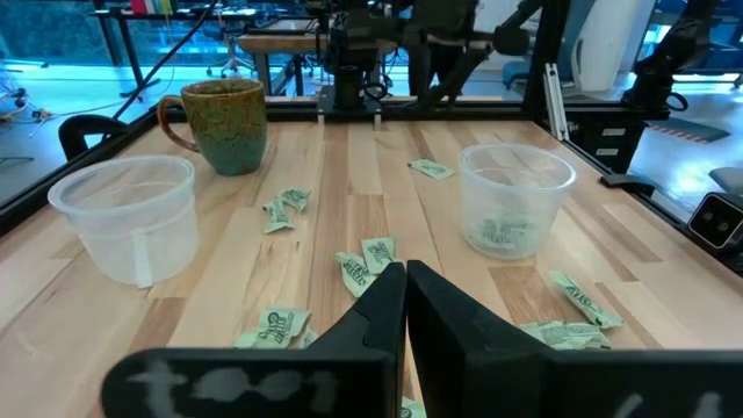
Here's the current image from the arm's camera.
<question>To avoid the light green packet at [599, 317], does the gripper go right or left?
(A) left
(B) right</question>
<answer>A</answer>
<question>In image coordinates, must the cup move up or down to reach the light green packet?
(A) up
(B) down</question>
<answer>B</answer>
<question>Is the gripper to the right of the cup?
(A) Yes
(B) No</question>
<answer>A</answer>
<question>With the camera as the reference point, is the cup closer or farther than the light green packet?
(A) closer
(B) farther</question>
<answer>B</answer>
